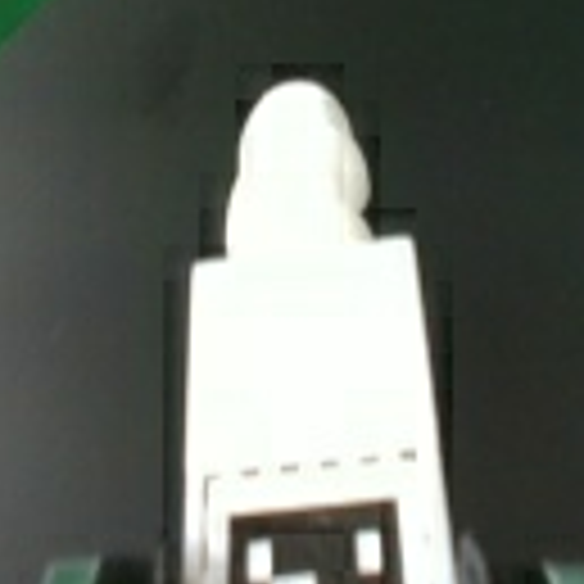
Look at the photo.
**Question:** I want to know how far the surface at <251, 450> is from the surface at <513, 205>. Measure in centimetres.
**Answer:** It's about 12.6 centimetres.

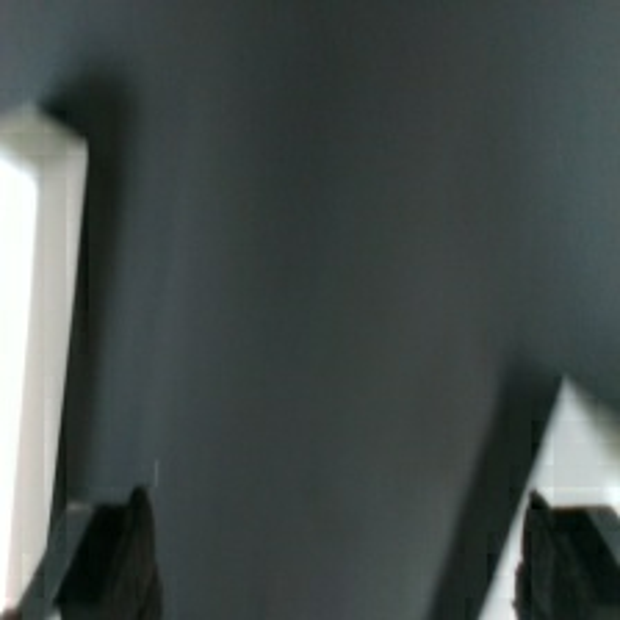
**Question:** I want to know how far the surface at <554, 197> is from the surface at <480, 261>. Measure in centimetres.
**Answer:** It's about 3.0 centimetres.

